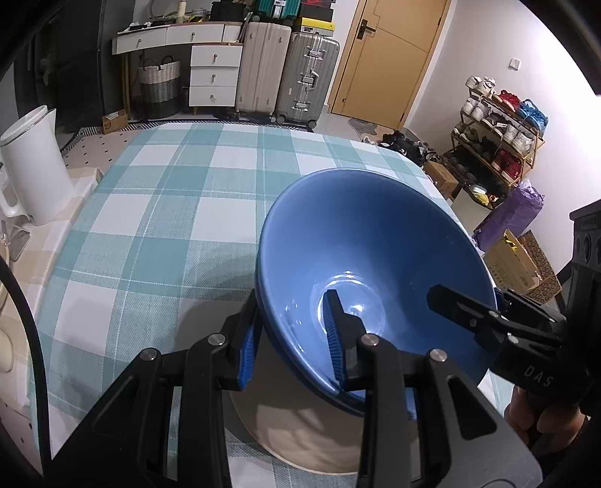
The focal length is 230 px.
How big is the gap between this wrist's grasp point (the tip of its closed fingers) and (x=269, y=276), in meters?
0.031

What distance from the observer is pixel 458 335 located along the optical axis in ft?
0.471

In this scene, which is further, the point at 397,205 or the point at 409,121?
the point at 409,121

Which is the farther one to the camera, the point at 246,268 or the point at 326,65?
the point at 326,65

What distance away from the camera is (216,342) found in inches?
3.06

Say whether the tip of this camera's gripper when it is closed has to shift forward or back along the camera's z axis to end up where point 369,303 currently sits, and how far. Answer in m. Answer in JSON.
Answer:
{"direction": "forward", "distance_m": 0.071}

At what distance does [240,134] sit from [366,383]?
56.6 centimetres

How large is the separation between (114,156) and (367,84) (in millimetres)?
2678

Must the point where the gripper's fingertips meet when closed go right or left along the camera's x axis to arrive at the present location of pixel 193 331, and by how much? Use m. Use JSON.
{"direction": "left", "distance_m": 0.107}

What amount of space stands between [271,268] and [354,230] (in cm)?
11.5

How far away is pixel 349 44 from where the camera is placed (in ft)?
5.944

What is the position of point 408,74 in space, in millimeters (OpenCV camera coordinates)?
(1420, -1965, 2069)

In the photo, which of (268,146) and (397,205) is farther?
(268,146)

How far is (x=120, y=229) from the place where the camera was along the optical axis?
272mm

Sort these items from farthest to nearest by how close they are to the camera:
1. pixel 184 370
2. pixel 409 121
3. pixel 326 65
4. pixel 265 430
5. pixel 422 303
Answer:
pixel 409 121 > pixel 326 65 > pixel 422 303 > pixel 265 430 > pixel 184 370

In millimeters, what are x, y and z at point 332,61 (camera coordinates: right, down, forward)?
(317, -1431, 1490)

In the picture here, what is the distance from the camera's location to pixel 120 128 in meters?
1.452

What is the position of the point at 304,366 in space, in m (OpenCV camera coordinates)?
(0.004, 0.054, 0.082)

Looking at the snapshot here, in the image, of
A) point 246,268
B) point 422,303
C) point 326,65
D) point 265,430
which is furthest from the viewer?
point 326,65

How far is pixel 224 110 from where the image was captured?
179.8cm

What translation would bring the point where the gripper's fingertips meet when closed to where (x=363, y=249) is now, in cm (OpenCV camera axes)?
(6.5, -2.1, 7.9)

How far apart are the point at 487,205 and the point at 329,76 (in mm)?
1589

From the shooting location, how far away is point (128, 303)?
0.687ft

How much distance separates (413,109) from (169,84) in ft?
9.378

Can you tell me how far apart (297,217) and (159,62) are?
2.580 m

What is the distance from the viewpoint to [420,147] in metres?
2.079

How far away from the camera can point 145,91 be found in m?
1.414
